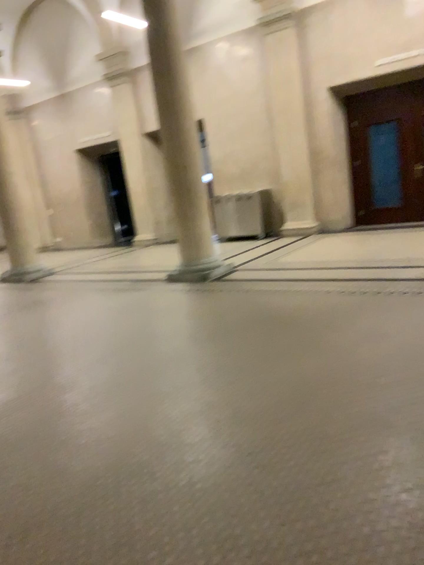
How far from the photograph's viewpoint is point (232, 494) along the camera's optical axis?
2074 millimetres

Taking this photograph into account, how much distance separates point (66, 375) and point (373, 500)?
2.65 meters

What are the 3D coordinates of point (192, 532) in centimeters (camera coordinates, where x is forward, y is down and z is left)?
(188, 102, 8)

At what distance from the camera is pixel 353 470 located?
2.12 metres

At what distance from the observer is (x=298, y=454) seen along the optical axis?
7.52 feet

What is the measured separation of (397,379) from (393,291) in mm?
2073

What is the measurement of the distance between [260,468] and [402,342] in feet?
5.92

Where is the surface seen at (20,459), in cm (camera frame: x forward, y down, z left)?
(265, 103, 108)

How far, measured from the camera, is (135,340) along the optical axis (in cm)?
451

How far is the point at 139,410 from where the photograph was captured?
118 inches

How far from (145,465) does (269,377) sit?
1146mm

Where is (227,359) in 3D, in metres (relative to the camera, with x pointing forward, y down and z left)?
(3.67, 0.65, -0.13)

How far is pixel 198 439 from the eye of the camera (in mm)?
2564

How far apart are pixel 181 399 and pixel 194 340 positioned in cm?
121

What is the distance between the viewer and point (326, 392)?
2879mm

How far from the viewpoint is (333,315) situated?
171 inches

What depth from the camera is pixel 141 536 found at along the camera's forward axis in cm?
189

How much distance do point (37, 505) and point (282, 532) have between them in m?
1.16
